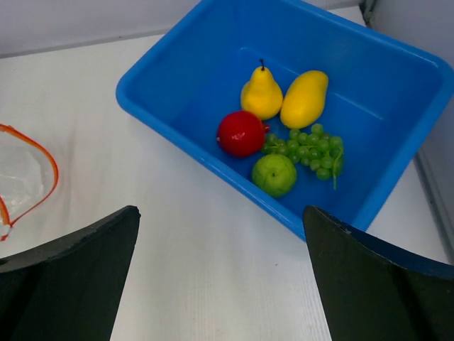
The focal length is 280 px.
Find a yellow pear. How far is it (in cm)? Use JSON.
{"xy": [261, 92], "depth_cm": 44.7}
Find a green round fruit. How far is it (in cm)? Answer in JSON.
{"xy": [274, 175], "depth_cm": 39.3}
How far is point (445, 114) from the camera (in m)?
0.418
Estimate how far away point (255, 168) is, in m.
0.410
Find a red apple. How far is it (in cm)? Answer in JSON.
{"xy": [241, 133], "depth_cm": 41.7}
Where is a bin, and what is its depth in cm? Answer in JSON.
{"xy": [177, 106], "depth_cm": 51.5}
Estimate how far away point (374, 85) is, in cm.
44.4
